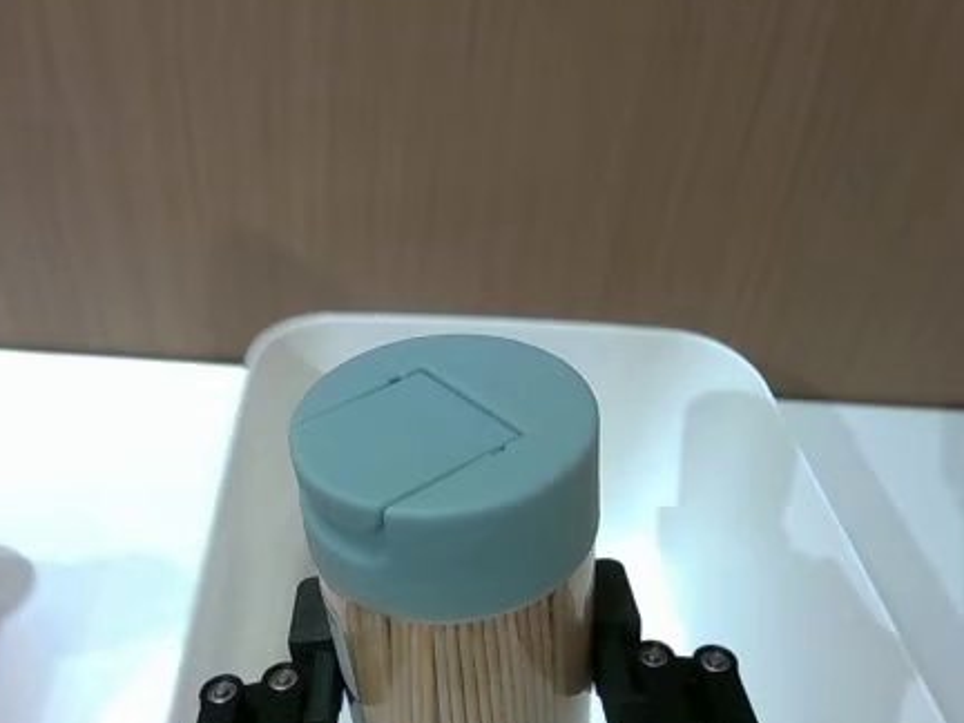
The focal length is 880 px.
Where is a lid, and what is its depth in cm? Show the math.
Position in the image: (442, 449)
Edge pixels: (297, 477), (596, 477)
Span in the image = 596 - 297 = 299 px
Real span ≈ 4.1 cm
Distance from the camera = focal length * real span / span in the image = 880 * 4.1 / 299 = 12.1 cm
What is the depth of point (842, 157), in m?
0.420
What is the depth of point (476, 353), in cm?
13.9
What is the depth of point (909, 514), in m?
0.450
